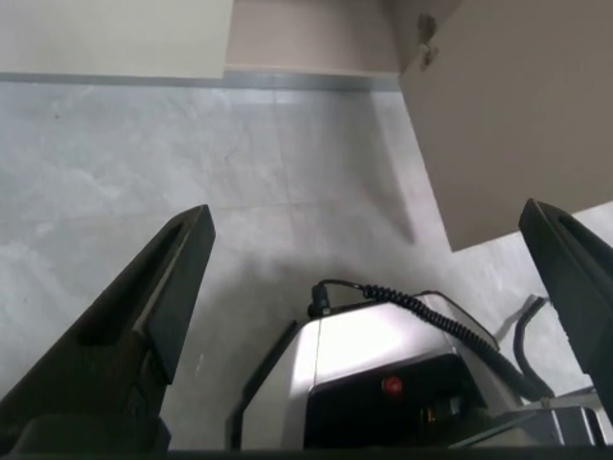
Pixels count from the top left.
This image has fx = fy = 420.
What is the direct line distance between the spot at 388,44 and the spot at 439,185? Measure in inches.
~12.7 inches
What is the direct line distance between the spot at 556,373 and the spot at 557,345? Measure in inches.
~2.6 inches
What is the direct line distance between the spot at 549,92 and the spot at 340,179? Measure in inches.
~17.7 inches
Judging by depth only, is the spot at 433,161 nearer to the viewer than the spot at 549,92? Answer yes or no.
No
Tell me the distance from the camera to the spot at 556,373. Measure in inches.
~37.6 inches
From the camera, how far is the spot at 388,44? Measure in inches.
~34.2 inches
How far does the spot at 557,345 lie from the point of view of this shot? Measure in inches.
~38.3 inches
How far off is the spot at 340,179 from whoever took this picture? Measure in inches.
~36.1 inches
